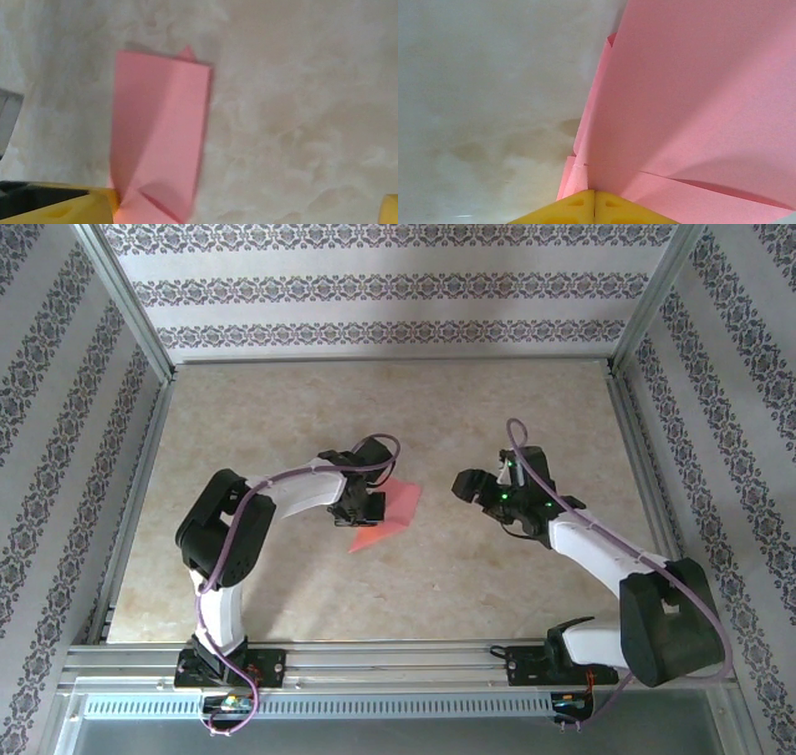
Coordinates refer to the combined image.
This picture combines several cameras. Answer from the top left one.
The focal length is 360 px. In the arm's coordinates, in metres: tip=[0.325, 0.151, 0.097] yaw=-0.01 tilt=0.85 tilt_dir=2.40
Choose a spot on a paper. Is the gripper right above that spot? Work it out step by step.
Paper: pixel (156, 129)
Going straight down, the gripper lands at: (370, 167)
Gap right in the image ≈ -0.152 m
Gap up in the image ≈ 0.012 m
Image right, in the arm's axes = (cos(yaw), sin(yaw)) = (cos(-0.01), sin(-0.01)) = (1.000, -0.010)
Image up, in the arm's axes = (-sin(yaw), cos(yaw)) = (0.010, 1.000)
Move = gap right · image right + gap up · image up = -0.152 · (1.000, -0.010) + 0.012 · (0.010, 1.000) = (-0.152, 0.014) m
New position = tip + move = (0.325, 0.151) + (-0.152, 0.014) = (0.173, 0.165) m
Length of the move = √((-0.152)² + 0.014²) = 0.153 m
Lined up (within 0.02 m)? 0.153 ≥ 0.02, so no
